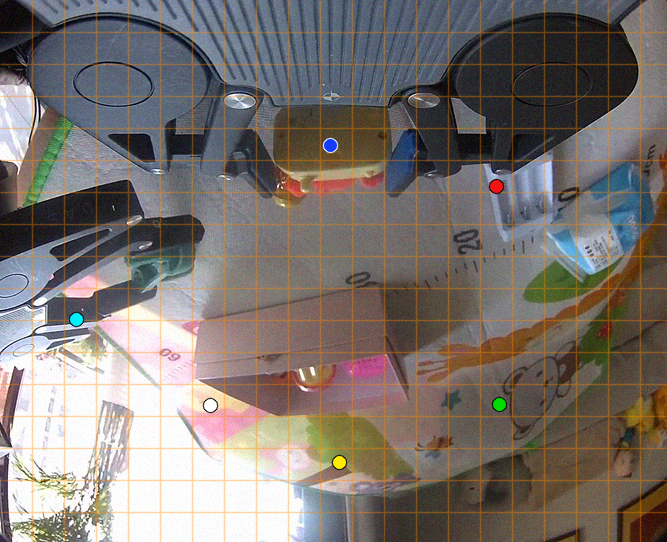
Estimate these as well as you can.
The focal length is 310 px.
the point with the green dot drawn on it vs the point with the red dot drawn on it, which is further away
the point with the green dot drawn on it
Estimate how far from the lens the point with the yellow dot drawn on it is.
55.5 cm
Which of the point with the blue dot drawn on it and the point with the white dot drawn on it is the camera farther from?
the point with the white dot drawn on it
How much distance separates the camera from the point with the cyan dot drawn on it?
15.0 cm
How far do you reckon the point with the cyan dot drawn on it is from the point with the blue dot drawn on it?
18.8 cm
